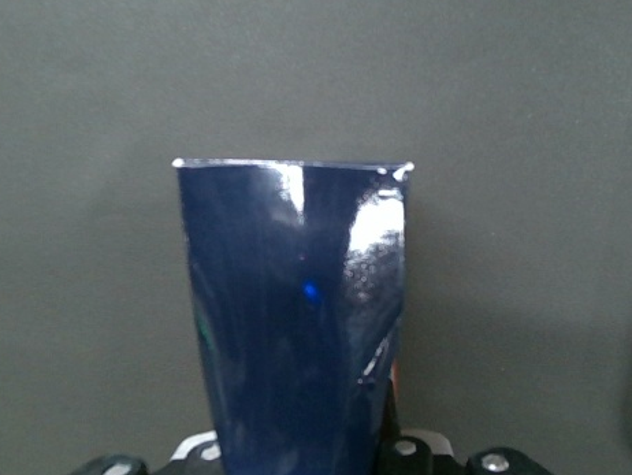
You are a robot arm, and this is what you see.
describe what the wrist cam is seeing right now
A glossy dark blue item stands upright in front of a plain grey surface, with bright reflections on its right side. Black gripper parts with metal screws show along the bottom edge. Nothing else is clearly in view.
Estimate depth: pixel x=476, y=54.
198 mm
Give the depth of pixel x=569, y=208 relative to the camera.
203 mm
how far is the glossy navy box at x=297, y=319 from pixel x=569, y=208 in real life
153 mm
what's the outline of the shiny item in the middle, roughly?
It has a straight top edge and sides that taper inward toward the bottom.
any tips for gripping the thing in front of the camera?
Use a gentle, even grip, since the surface looks smooth and creased and could slip or crumple.
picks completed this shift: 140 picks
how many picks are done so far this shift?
140 picks have been completed this shift.
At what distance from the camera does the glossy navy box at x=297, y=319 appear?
94 mm
